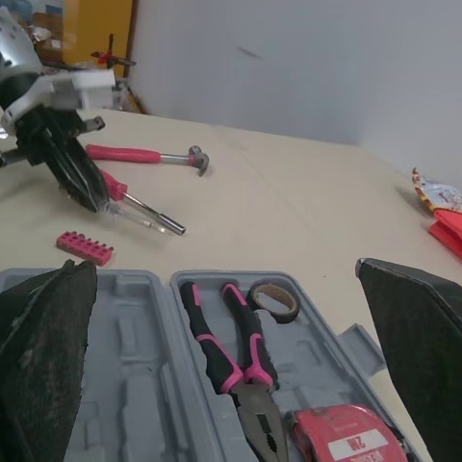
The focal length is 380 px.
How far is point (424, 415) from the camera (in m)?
0.072
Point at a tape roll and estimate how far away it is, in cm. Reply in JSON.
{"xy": [285, 315], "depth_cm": 30.5}
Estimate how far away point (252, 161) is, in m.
0.640
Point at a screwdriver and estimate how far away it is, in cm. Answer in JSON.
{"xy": [118, 190], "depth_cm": 40.7}
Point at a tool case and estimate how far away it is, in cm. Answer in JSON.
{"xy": [150, 408], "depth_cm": 20.7}
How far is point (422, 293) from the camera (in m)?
0.073
